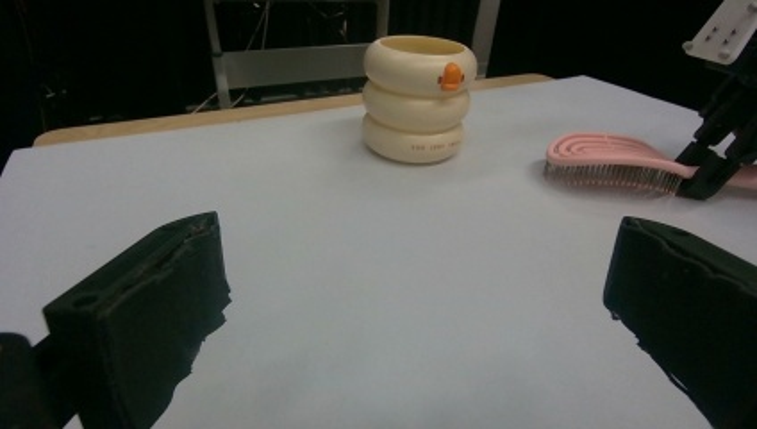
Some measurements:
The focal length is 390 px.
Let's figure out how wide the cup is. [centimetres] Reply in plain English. A grasp on the cup requires a jaw opening of about 9.6 cm.
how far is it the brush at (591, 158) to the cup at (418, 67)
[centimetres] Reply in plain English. Straight-line distance, the brush at (591, 158) to the cup at (418, 67): 17.0 cm.
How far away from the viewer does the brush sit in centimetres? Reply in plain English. The brush has a depth from the camera of 33.6 cm.
